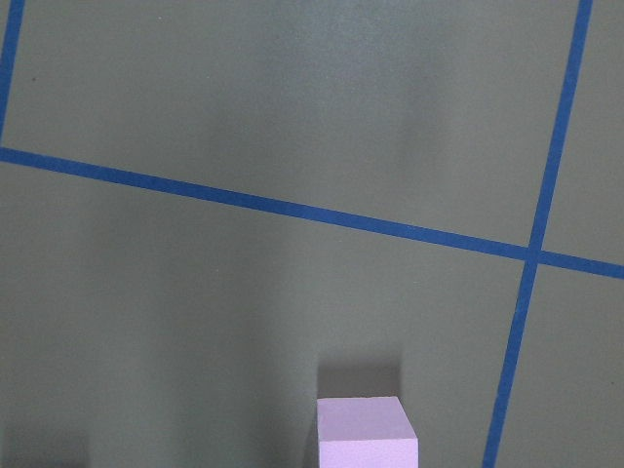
Relative to the camera, pixel (79, 228) sits at a depth of 12.8 inches.
Pixel (225, 366) lies at roughly 13.2 inches from the camera.
From where the picture was taken, pixel (283, 361) is about 13.2 inches away.
The z-distance from the camera to pixel (277, 150) is 12.9 inches.
